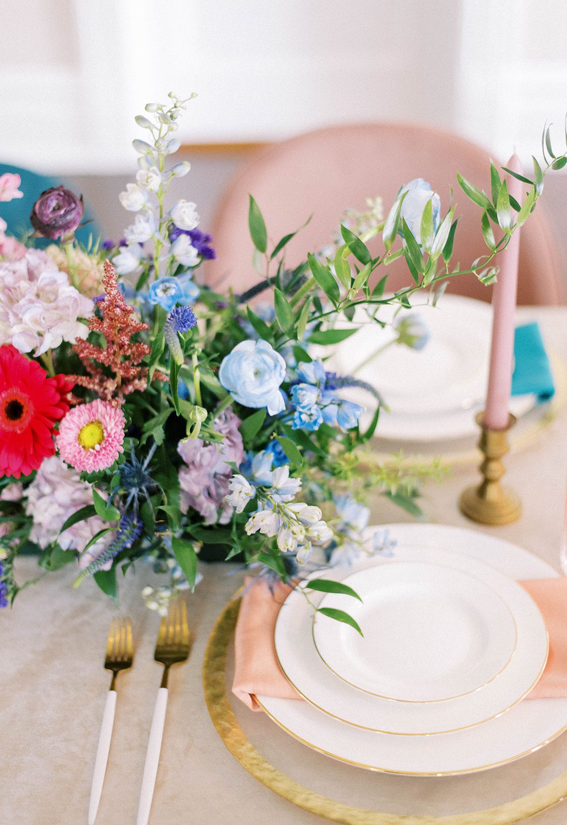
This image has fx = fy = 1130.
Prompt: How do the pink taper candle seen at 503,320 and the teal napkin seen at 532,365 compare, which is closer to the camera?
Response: Looks like the pink taper candle.

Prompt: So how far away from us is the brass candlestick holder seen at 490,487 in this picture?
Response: It's 100.0cm away.

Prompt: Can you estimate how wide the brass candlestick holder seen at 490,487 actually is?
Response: About 4.6cm, judging by the image.

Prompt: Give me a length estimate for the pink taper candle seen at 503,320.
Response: It measures roughly 22.4cm.

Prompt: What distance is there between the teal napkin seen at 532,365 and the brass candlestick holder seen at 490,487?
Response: It comes to 20.8cm.

